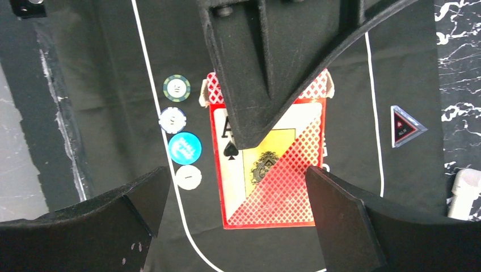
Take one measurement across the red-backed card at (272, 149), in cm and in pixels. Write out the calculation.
Physical size ~ 6.3 cm
Endpoints: (214, 151), (321, 148)
Size in the image = sqrt((321 - 214)**2 + (151 - 148)**2) = 107 px
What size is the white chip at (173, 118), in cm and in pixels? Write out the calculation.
Physical size ~ 3.8 cm
Endpoints: (163, 129), (181, 111)
Size in the image = sqrt((181 - 163)**2 + (129 - 111)**2) = 25 px
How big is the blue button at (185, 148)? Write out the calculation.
Physical size ~ 4.9 cm
Endpoints: (168, 148), (201, 148)
Size in the image = 201 - 168 = 33 px
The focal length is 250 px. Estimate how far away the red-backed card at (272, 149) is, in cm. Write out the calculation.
Depth = focal length * physical size / size in the image = 250 * 6.3 / 107 = 14.7 cm
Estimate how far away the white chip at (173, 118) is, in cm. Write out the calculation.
Depth = focal length * physical size / size in the image = 250 * 3.8 / 25 = 38.0 cm
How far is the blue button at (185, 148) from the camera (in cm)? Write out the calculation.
Depth = focal length * physical size / size in the image = 250 * 4.9 / 33 = 37.1 cm
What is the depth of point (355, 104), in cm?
40.3
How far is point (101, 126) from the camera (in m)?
0.36
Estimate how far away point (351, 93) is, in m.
0.40
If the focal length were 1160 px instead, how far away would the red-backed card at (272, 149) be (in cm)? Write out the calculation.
Depth = focal length * physical size / size in the image = 1160 * 6.3 / 107 = 68.3 cm
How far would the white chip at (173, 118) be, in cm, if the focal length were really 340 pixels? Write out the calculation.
Depth = focal length * physical size / size in the image = 340 * 3.8 / 25 = 51.7 cm
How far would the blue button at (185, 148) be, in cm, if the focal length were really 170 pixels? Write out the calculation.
Depth = focal length * physical size / size in the image = 170 * 4.9 / 33 = 25.2 cm
